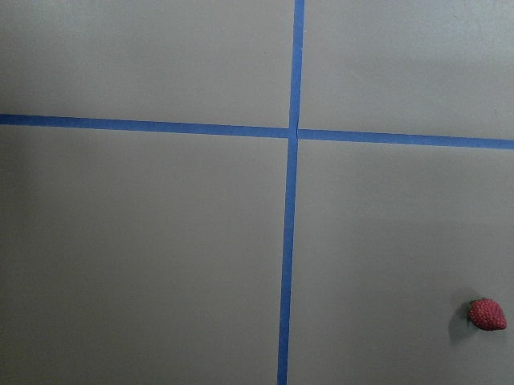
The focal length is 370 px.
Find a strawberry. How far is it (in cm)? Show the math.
Location: (486, 314)
Edge pixels: (487, 298), (487, 330)
Size in the image = 330 - 298 = 32 px
Physical size ≈ 2.9 cm
Distance = focal length × physical size / size in the image = 370 × 2.9 / 32 = 33.5 cm
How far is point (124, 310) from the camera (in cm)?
37.0
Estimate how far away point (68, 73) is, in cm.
36.2
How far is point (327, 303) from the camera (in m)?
0.38
